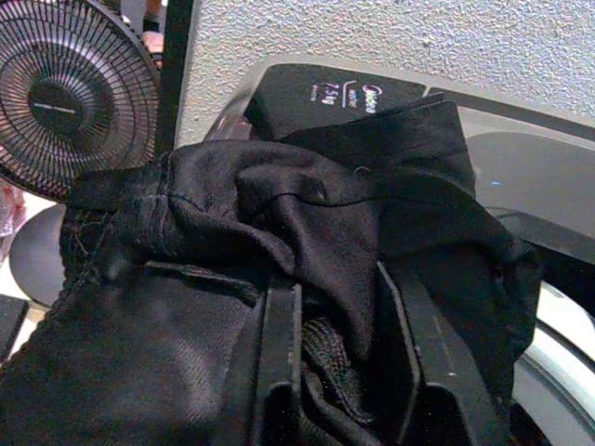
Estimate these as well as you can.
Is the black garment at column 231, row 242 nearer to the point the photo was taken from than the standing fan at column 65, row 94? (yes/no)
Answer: Yes
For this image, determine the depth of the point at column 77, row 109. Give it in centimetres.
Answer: That's 60.9 centimetres.
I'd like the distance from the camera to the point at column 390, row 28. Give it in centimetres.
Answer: Maybe 39.1 centimetres.
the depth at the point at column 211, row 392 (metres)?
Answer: It's 0.088 metres away.
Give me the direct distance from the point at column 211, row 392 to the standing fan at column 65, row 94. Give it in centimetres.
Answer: I'd say 65.9 centimetres.
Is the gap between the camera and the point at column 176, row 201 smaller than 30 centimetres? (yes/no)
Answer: Yes
